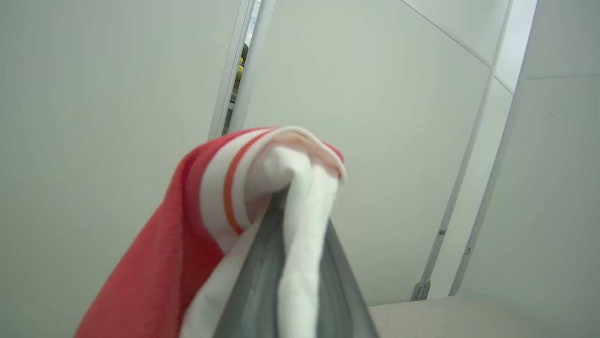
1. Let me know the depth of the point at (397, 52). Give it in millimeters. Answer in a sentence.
Along the camera's viewing axis, the point at (397, 52) is 747 millimeters out.
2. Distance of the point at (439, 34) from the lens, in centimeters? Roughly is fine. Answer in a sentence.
The camera sees the point at (439, 34) at a depth of 81 centimeters.
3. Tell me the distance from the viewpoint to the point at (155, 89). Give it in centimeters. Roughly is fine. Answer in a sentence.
The point at (155, 89) is at a depth of 50 centimeters.
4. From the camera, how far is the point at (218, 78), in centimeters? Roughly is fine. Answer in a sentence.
In this image, the depth of the point at (218, 78) is roughly 55 centimeters.
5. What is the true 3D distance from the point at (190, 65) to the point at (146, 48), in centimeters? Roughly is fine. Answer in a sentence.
The distance from the point at (190, 65) to the point at (146, 48) is 9 centimeters.
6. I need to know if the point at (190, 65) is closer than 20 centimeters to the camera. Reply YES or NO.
NO
